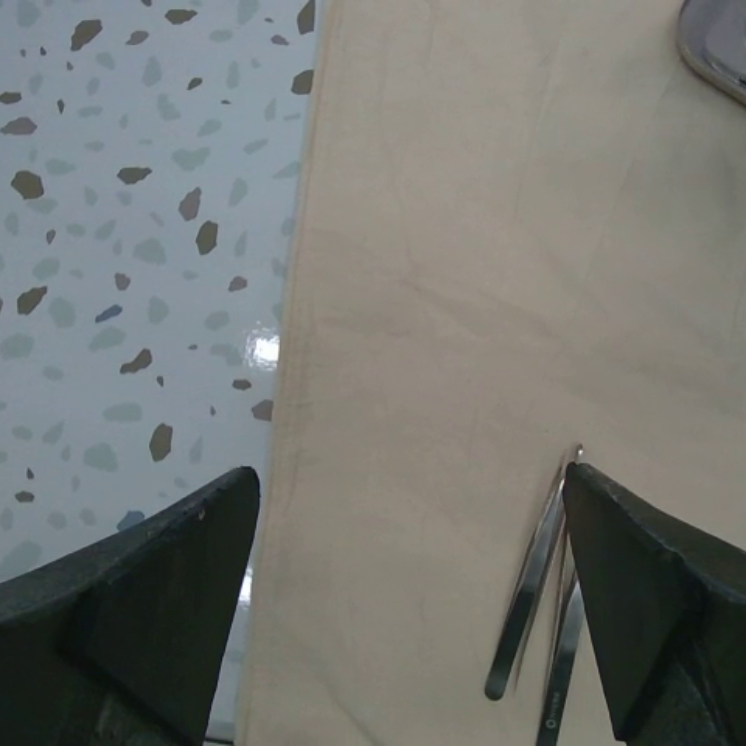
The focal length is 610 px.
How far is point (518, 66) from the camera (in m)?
0.36
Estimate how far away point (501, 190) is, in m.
0.35
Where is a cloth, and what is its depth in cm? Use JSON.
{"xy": [561, 247], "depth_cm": 34.5}
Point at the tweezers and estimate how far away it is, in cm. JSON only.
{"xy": [544, 543], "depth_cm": 31.7}
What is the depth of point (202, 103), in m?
0.36
